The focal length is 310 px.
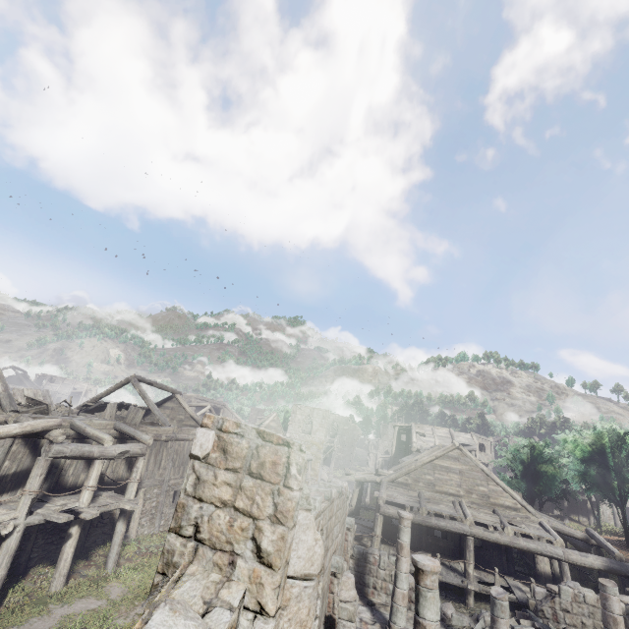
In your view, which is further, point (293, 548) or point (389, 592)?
point (389, 592)

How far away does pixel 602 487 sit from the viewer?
77.6 feet

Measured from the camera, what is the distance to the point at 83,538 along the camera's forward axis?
569 inches

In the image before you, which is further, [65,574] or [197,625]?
[65,574]

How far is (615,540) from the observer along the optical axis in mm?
25047

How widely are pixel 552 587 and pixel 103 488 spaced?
20.8 metres

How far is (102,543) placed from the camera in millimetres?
15414

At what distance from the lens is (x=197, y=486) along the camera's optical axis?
3.45 metres

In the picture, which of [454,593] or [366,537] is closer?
[454,593]

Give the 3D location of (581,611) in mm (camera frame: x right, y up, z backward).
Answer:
(10712, -11935, -12625)

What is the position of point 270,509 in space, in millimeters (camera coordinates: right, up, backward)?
(-450, -2008, -3236)

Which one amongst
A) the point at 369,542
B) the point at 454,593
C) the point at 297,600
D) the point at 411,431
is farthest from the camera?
the point at 411,431

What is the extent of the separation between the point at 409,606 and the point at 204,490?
1592 centimetres

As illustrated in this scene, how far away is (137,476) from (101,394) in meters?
10.9

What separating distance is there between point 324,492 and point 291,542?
6.03 m

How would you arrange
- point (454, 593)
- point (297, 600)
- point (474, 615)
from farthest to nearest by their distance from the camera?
point (454, 593) → point (474, 615) → point (297, 600)

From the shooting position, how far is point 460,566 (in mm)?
16703

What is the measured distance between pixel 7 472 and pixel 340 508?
496 inches

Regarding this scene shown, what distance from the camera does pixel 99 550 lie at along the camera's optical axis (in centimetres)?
1476

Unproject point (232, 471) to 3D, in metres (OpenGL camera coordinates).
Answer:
(-0.90, -1.72, -3.44)

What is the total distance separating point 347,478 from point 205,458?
204 feet

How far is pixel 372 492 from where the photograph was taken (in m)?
49.4

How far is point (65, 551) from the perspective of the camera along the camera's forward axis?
38.5 ft
